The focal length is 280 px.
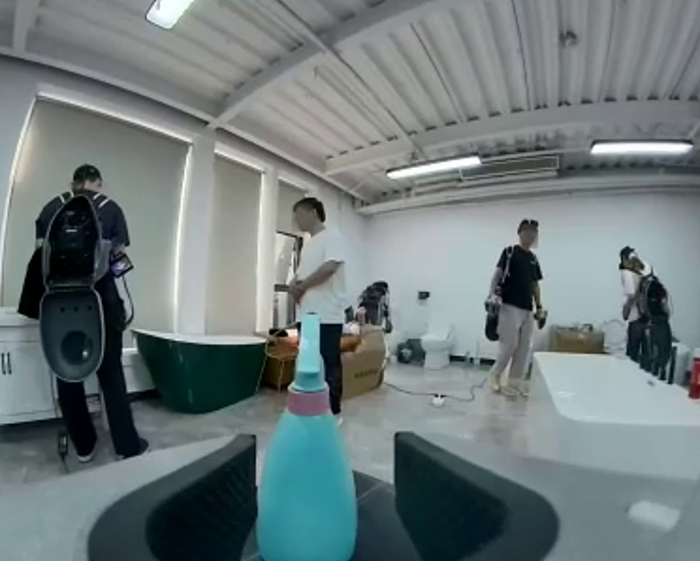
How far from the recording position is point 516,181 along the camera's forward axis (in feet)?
12.261

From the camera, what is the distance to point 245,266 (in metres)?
3.272

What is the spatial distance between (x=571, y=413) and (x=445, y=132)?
10.243 ft

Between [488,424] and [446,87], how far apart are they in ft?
9.825

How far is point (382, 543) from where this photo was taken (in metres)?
0.178

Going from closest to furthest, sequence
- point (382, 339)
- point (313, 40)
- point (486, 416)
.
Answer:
point (313, 40)
point (486, 416)
point (382, 339)

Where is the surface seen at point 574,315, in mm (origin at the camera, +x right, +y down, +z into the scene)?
(3229, 454, 3530)

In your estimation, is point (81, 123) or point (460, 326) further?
point (460, 326)

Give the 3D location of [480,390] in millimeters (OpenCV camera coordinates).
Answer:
(1480, 1212, 2925)

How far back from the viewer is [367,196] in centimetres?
496.2

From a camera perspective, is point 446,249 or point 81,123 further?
point 446,249

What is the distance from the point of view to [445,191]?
429.9cm

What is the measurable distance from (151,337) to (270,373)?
116.6 centimetres

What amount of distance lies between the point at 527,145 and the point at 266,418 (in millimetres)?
4298

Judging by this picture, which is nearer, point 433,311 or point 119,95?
point 119,95

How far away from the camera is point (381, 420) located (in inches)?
83.06

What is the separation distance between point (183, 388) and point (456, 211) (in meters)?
4.447

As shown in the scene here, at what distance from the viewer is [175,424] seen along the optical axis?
169.9cm

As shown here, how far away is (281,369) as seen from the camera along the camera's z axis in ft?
8.311

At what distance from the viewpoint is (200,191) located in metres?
2.701

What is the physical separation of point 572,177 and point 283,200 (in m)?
4.056

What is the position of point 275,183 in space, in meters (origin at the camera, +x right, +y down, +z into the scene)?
(-0.957, -1.282, 3.559)

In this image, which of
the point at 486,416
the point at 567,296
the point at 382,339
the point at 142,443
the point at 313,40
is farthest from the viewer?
the point at 567,296
